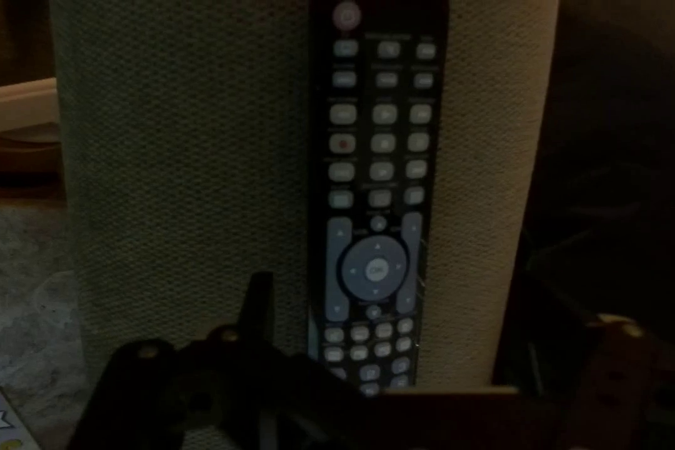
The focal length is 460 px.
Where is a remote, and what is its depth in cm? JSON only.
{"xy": [374, 187], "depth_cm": 16.4}
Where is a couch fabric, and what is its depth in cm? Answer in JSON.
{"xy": [186, 187], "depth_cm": 18.7}
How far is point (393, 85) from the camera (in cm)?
15.5
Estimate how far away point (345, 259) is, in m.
0.169
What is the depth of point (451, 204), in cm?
20.8
